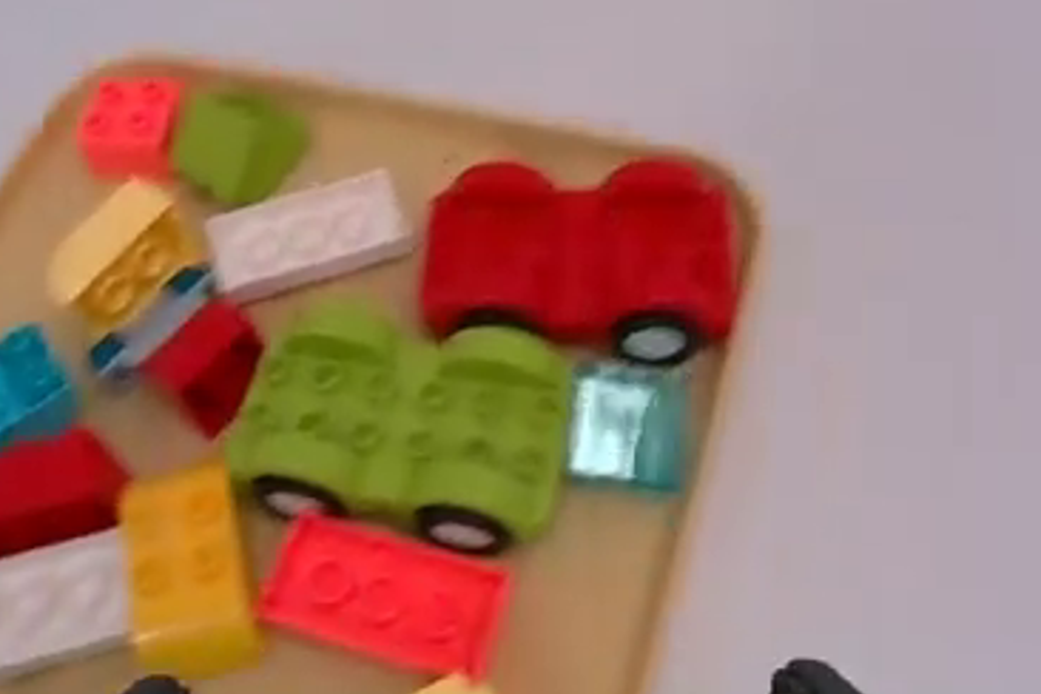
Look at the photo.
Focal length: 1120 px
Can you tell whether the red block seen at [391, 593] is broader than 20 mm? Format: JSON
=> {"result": true}
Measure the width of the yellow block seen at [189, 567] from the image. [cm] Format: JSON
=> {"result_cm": 3.3}
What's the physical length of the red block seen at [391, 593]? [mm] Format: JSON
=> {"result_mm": 65}
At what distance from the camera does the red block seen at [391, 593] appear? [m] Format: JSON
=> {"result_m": 0.301}
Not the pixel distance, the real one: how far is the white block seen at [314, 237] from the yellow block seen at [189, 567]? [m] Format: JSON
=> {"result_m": 0.118}
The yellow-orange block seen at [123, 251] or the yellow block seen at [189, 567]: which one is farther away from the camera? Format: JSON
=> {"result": "yellow-orange block"}
